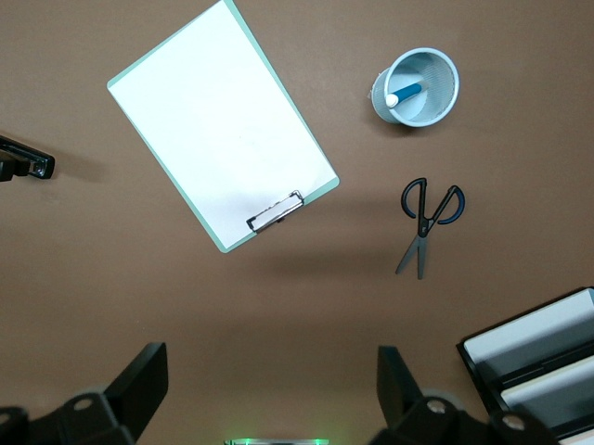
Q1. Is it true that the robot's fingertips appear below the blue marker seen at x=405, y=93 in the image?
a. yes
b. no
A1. a. yes

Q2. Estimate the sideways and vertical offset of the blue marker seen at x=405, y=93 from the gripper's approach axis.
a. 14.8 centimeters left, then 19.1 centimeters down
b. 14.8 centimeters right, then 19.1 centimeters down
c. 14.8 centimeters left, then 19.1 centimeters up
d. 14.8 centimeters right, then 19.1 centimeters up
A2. d. 14.8 centimeters right, then 19.1 centimeters up

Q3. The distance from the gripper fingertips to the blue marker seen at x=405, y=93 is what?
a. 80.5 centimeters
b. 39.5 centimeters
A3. b. 39.5 centimeters

